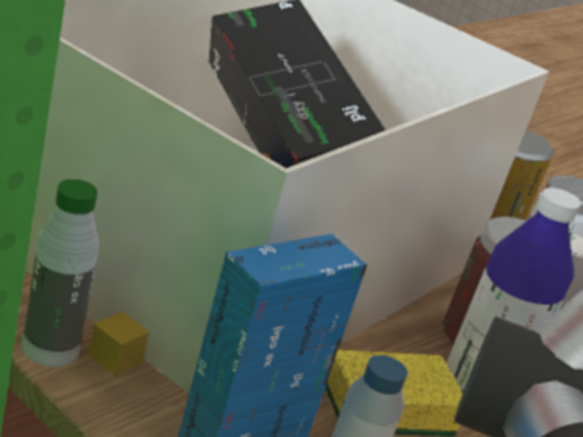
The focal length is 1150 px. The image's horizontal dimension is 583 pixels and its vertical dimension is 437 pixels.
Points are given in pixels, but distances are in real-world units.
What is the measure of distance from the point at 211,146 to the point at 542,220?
27.5cm

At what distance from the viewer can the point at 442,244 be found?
1.102m

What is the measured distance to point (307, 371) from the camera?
82.7 cm

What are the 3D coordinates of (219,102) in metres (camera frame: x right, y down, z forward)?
(-0.078, -0.124, 1.236)

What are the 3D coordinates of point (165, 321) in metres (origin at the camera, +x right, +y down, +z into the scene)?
(-0.100, 0.082, 0.905)

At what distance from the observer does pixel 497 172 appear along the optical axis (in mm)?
1122

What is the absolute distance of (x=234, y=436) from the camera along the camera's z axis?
81.7 cm

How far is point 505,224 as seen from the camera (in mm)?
1045

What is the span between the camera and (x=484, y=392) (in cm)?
75.6

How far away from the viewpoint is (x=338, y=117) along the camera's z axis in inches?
37.71

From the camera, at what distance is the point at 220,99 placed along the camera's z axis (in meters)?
1.236

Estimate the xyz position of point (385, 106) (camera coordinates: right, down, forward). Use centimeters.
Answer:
(9.6, -11.5, 120.6)

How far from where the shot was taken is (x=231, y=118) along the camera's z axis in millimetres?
1271

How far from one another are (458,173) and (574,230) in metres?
0.183
